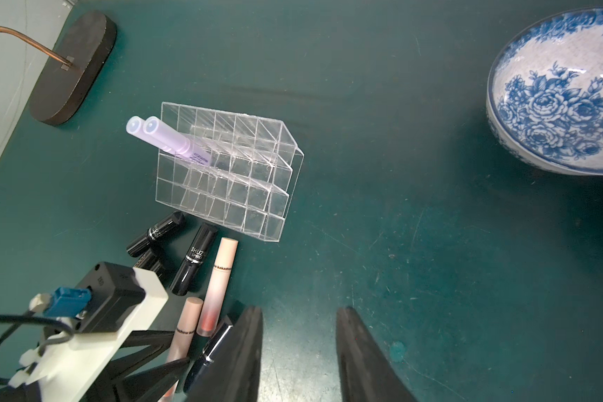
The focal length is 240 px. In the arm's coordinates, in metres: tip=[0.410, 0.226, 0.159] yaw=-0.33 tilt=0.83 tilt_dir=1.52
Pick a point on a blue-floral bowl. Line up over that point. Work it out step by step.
Blue-floral bowl: pixel (556, 74)
Where the gripper would land: (338, 292)
Error right in the image ≈ 0.182 m
Error up in the image ≈ 0.156 m
Image right, in the arm's axes = (cos(yaw), sin(yaw)) = (cos(-0.33), sin(-0.33)) = (0.946, -0.324)
Image up, in the arm's axes = (-sin(yaw), cos(yaw)) = (0.324, 0.946)
Move = error right × image right + error up × image up = 0.182 × (0.946, -0.324) + 0.156 × (0.324, 0.946) = (0.223, 0.089) m
Target = tip + move = (0.410, 0.226) + (0.223, 0.089) = (0.633, 0.315) m
Distance to move = √(0.223² + 0.089²) = 0.240 m
Lined up before moving (within 0.02 m)? 0.240 ≥ 0.02, so no
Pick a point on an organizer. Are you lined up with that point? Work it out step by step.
Organizer: pixel (238, 192)
Where the gripper would land: (338, 292)
Error right in the image ≈ -0.112 m
Error up in the image ≈ 0.100 m
Image right, in the arm's axes = (cos(yaw), sin(yaw)) = (cos(-0.33), sin(-0.33)) = (0.946, -0.324)
Image up, in the arm's axes = (-sin(yaw), cos(yaw)) = (0.324, 0.946)
Move = error right × image right + error up × image up = -0.112 × (0.946, -0.324) + 0.100 × (0.324, 0.946) = (-0.074, 0.131) m
Target = tip + move = (0.410, 0.226) + (-0.074, 0.131) = (0.336, 0.357) m
Distance to move = √((-0.074)² + 0.131²) = 0.150 m
Lined up (within 0.02 m)? 0.150 ≥ 0.02, so no
